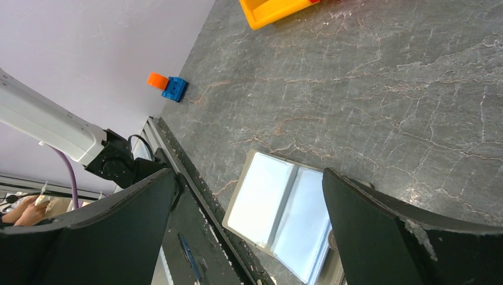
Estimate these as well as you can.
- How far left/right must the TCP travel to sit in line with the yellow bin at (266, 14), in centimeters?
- Right by 2.5 centimeters.
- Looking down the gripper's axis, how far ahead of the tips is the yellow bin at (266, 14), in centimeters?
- 30.4 centimeters.
